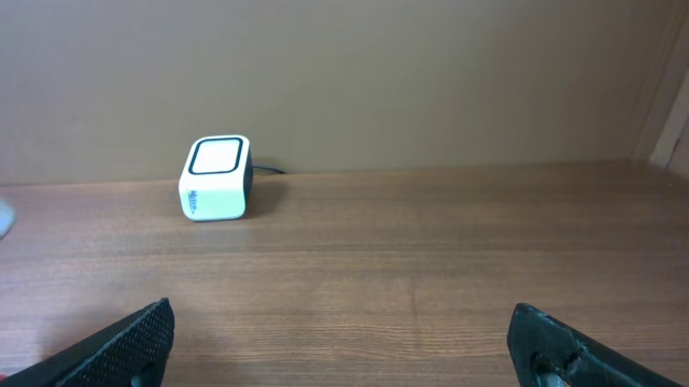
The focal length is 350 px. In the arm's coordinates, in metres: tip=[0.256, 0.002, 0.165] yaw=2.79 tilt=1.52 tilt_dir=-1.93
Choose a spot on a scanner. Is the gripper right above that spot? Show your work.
Scanner: at (219, 176)
Where the gripper would land: below the image
Error right in the image: about -0.174 m
Error up in the image: about 0.369 m
Image right, in the arm's axes = (cos(yaw), sin(yaw)) = (cos(2.79), sin(2.79)) = (-0.939, 0.344)
Image up, in the arm's axes = (-sin(yaw), cos(yaw)) = (-0.344, -0.939)
Move = error right * image right + error up * image up = -0.174 * (-0.939, 0.344) + 0.369 * (-0.344, -0.939) = (0.036, -0.406) m
Target = tip + move = (0.256, 0.002) + (0.036, -0.406) = (0.292, -0.404) m
Length of the move = sqrt(0.036^2 + (-0.406)^2) = 0.408 m
Lined up (within 0.02 m)? 0.408 >= 0.02, so no
